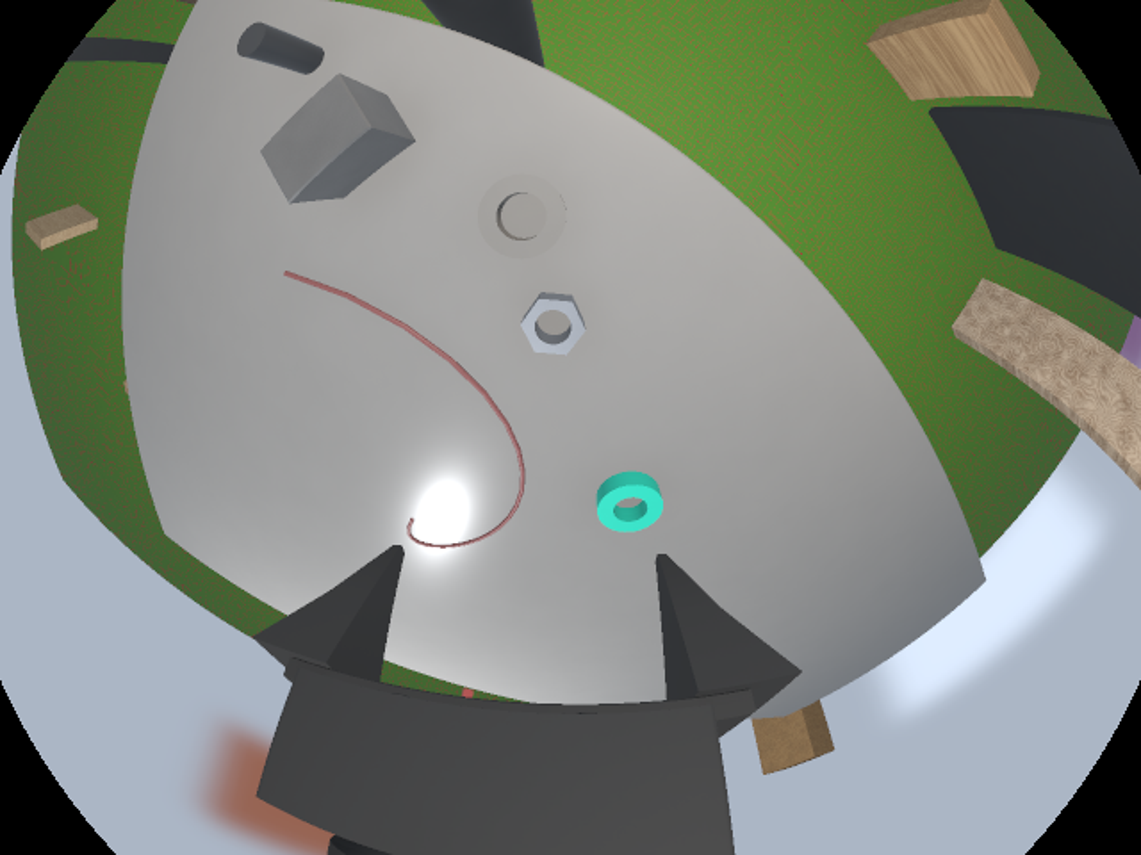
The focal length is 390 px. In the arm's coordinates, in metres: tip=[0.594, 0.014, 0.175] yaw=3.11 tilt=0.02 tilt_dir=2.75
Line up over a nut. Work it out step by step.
Nut: at (548, 339)
Where the gripper would land: (551, 331)
Offset right in the picture ≈ -0.002 m
Offset up in the picture ≈ -0.002 m
Picture right, in the arm's axes = (cos(yaw), sin(yaw)) = (cos(3.11), sin(3.11)) = (-1.000, 0.032)
Picture up, in the arm's axes = (-sin(yaw), cos(yaw)) = (-0.032, -1.000)
Move = offset right × picture right + offset up × picture up = -0.002 × (-1.000, 0.032) + (-0.002) × (-0.032, -1.000) = (0.002, 0.002) m
Goal = tip + move = (0.594, 0.014) + (0.002, 0.002) = (0.596, 0.016) m
Length of the move = √(0.002² + 0.002²) = 0.003 m
Lined up before the move (within 0.02 m)? 0.003 < 0.02, so yes
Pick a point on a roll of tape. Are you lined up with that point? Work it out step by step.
Roll of tape: at (633, 513)
Where the gripper would land: (551, 331)
Offset right in the picture ≈ 0.076 m
Offset up in the picture ≈ -0.177 m
Picture right, in the arm's axes = (cos(yaw), sin(yaw)) = (cos(3.11), sin(3.11)) = (-1.000, 0.032)
Picture up, in the arm's axes = (-sin(yaw), cos(yaw)) = (-0.032, -1.000)
Move = offset right × picture right + offset up × picture up = 0.076 × (-1.000, 0.032) + (-0.177) × (-0.032, -1.000) = (-0.070, 0.179) m
Goal = tip + move = (0.594, 0.014) + (-0.070, 0.179) = (0.524, 0.193) m
Length of the move = √((-0.070)² + 0.179²) = 0.192 m
Lined up (within 0.02 m)? 0.192 ≥ 0.02, so no
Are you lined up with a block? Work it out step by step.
Block: at (336, 141)
Where the gripper would land: (551, 331)
Offset right in the picture ≈ -0.114 m
Offset up in the picture ≈ 0.144 m
Picture right, in the arm's axes = (cos(yaw), sin(yaw)) = (cos(3.11), sin(3.11)) = (-1.000, 0.032)
Picture up, in the arm's axes = (-sin(yaw), cos(yaw)) = (-0.032, -1.000)
Move = offset right × picture right + offset up × picture up = -0.114 × (-1.000, 0.032) + 0.144 × (-0.032, -1.000) = (0.109, -0.148) m
Goal = tip + move = (0.594, 0.014) + (0.109, -0.148) = (0.703, -0.134) m
Length of the move = √(0.109² + (-0.148)²) = 0.184 m
Lined up (within 0.02 m)? 0.184 ≥ 0.02, so no
